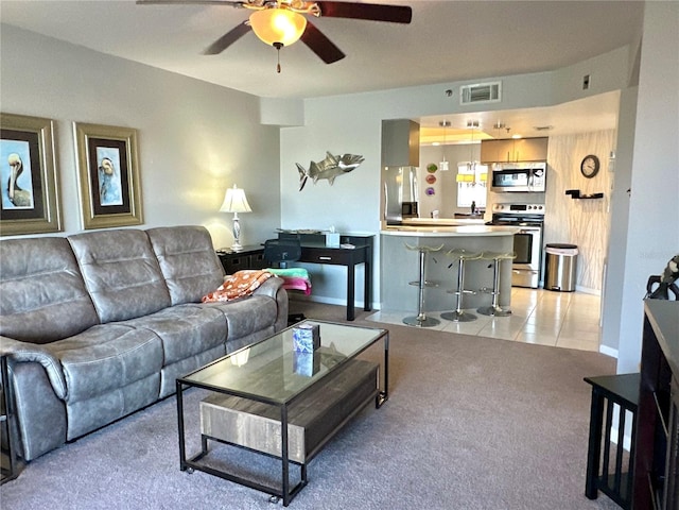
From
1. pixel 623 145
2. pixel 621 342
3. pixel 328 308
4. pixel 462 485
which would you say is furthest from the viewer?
pixel 328 308

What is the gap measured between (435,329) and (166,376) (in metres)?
2.57

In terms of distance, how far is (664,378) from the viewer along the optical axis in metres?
1.58

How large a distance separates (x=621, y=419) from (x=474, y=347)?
6.65 feet

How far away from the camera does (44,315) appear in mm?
2828

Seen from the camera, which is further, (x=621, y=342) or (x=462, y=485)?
(x=621, y=342)

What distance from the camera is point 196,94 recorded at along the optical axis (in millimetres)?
4492

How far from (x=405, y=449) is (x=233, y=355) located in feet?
3.41

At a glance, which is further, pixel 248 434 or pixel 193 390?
pixel 193 390

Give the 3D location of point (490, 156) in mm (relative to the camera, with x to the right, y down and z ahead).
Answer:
(2247, -1458, 6914)

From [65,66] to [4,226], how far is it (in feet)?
4.07

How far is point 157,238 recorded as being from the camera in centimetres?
380

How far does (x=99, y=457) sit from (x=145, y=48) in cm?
285

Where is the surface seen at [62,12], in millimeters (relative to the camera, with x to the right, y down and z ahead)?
(-1684, -1472, 2824)

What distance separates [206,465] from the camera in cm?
221

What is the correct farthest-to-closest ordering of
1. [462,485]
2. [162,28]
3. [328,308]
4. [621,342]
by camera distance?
[328,308], [162,28], [621,342], [462,485]

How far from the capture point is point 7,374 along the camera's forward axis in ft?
7.02

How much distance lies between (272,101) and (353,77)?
1301 millimetres

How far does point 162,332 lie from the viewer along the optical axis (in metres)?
2.87

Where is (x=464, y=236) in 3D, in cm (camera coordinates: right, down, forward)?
(137, -20, 512)

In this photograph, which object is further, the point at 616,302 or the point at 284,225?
the point at 284,225

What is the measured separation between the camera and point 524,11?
2.83 meters

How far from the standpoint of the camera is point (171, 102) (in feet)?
13.9
